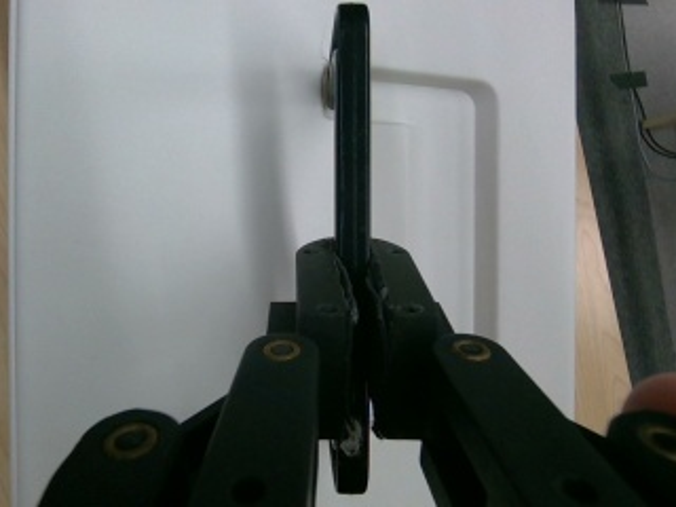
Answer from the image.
<question>Is the surface at (503, 383) located more distant from the camera compared to the surface at (643, 290)?</question>
<answer>no</answer>
<question>From the camera, how far is the surface at (660, 256)? Measure in meters.</question>
<answer>1.40 m</answer>
<question>Could you estimate how far the surface at (607, 159) is from the camera? Measure in meters.</question>
<answer>1.34 m</answer>
<question>what is distance of the surface at (336, 398) to the camera
Measure in meters.</question>
<answer>0.08 m</answer>
<question>Report the depth value at the surface at (660, 87). Measure in meters.</question>
<answer>1.45 m</answer>
<question>What's the range from the camera to the surface at (275, 451)? Measure in meters.</question>
<answer>0.05 m</answer>
